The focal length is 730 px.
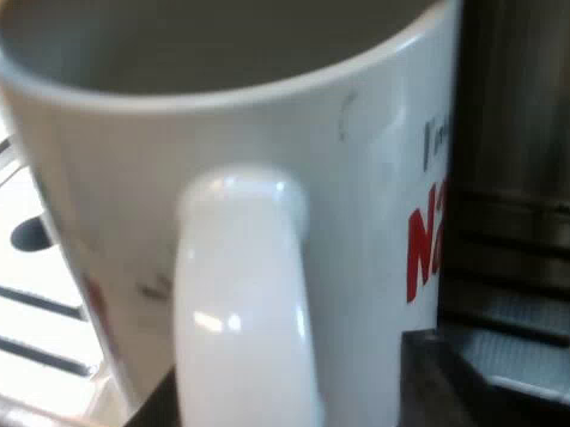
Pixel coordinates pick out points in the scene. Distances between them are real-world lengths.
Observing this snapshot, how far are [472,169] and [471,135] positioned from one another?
13mm

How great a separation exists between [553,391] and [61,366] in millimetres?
126

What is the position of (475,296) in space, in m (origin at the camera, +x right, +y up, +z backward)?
(0.053, -0.023, -0.203)

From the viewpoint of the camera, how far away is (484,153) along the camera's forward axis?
220 mm

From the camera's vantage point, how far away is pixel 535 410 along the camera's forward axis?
0.574 ft

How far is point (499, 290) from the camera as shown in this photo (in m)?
0.205

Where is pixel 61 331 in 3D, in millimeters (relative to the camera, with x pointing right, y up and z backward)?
(-62, -33, -205)

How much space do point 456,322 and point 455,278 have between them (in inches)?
0.69

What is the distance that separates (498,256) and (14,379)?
139 millimetres

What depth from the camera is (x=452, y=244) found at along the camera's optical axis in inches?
8.64

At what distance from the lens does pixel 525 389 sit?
17.9 cm

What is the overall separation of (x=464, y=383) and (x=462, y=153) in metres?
0.131

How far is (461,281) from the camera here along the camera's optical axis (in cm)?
20.9

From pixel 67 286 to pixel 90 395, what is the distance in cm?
4.3

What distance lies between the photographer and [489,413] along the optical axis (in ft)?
0.308

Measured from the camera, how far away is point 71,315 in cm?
21.0

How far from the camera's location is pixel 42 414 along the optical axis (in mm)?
184

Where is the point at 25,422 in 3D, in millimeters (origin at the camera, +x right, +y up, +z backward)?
(-64, -52, -183)
